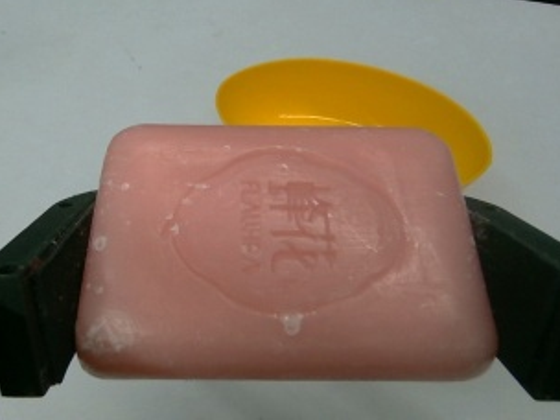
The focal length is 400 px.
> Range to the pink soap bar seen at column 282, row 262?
7 cm
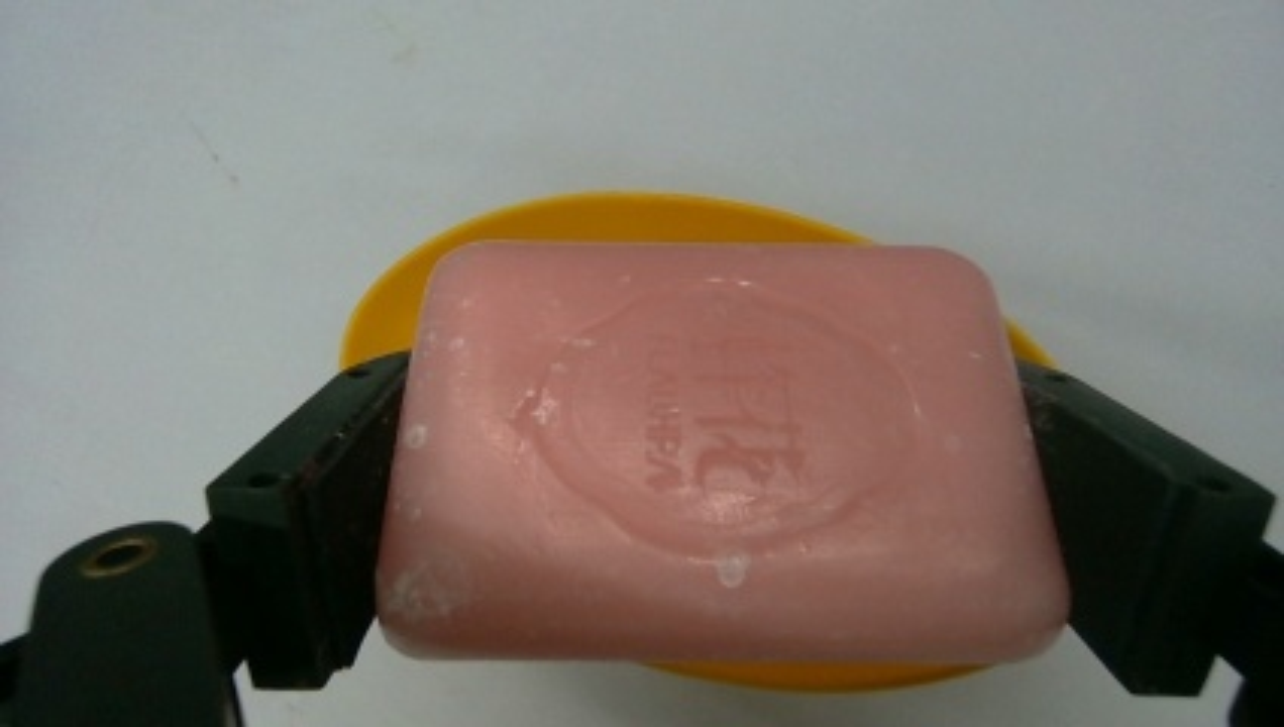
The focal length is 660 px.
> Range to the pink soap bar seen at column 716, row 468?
7 cm
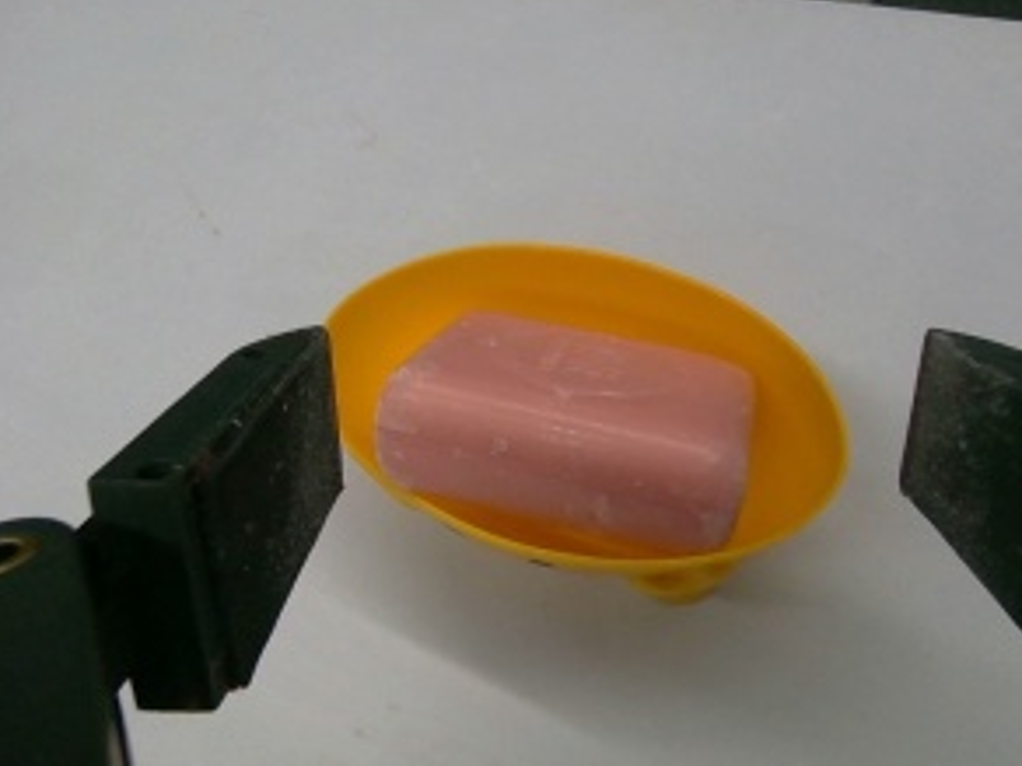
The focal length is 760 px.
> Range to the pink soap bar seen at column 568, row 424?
15 cm
